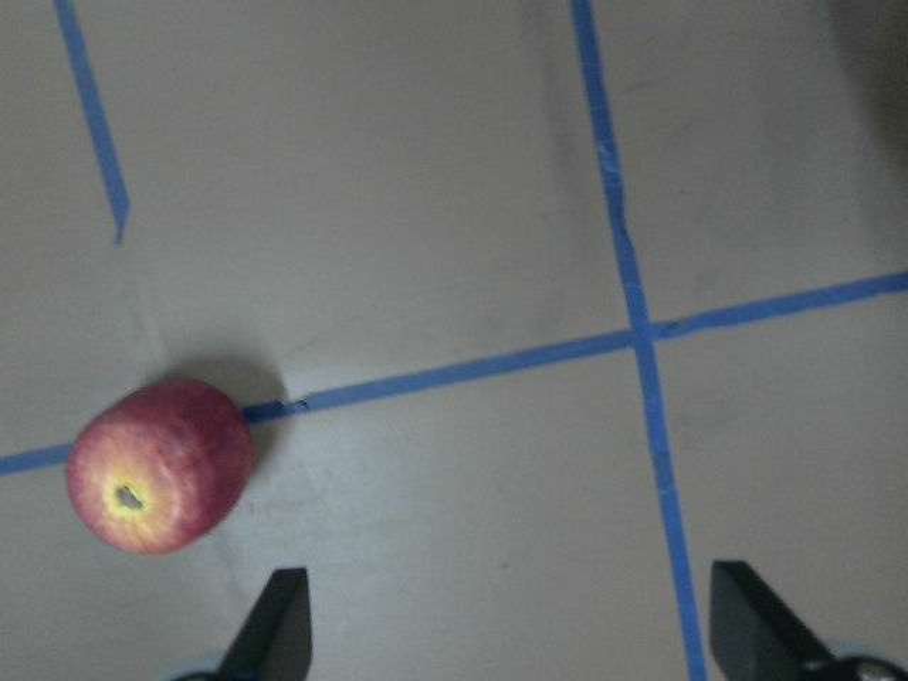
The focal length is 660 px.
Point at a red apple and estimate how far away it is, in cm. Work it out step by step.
Pixel: (159, 467)
Edges: (118, 401), (204, 531)
Size in the image = sqrt((204 - 118)^2 + (531 - 401)^2) = 156 px
True size ≈ 7.1 cm
Depth = focal length * true size / size in the image = 660 * 7.1 / 156 = 30.0 cm
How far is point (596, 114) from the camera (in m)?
0.318
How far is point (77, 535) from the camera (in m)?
0.360
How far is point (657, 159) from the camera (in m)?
0.321
